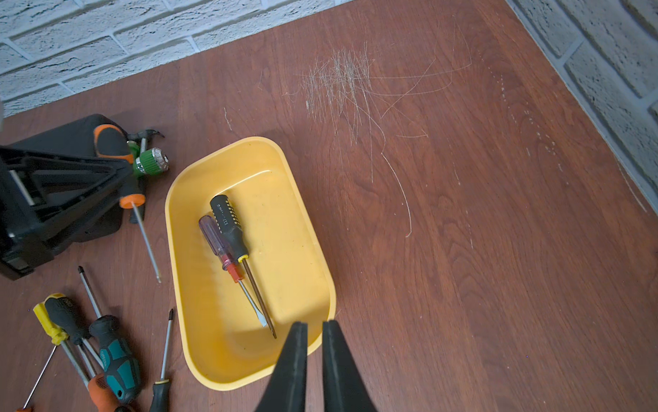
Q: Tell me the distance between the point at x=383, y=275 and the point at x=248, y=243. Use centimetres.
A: 18.0 centimetres.
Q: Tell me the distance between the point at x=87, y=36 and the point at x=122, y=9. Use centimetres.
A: 9.4 centimetres.
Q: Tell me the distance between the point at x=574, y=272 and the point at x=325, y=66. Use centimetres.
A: 42.8 centimetres.
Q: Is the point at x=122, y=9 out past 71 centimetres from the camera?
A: No.
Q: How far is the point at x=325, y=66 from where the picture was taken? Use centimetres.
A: 41.9 centimetres.
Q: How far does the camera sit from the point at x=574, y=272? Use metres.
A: 0.279 metres.
